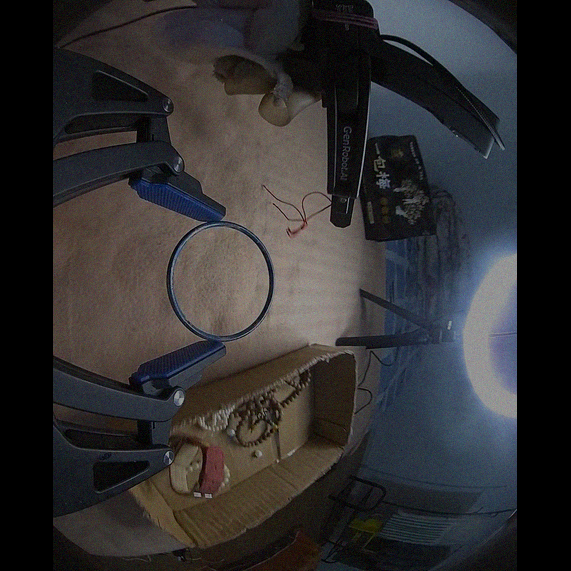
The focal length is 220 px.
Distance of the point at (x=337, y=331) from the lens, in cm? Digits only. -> 33.9
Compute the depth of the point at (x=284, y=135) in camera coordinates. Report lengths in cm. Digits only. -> 26.0
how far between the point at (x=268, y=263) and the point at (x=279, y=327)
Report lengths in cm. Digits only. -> 11.8
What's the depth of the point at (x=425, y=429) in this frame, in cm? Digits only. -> 109.7
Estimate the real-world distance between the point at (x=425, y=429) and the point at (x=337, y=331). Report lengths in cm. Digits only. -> 163.9
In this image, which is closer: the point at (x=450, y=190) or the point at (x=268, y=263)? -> point at (x=268, y=263)
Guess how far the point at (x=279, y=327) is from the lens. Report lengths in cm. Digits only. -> 24.3
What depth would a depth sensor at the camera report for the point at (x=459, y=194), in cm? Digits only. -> 74.2
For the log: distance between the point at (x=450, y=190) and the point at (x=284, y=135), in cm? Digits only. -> 101.2
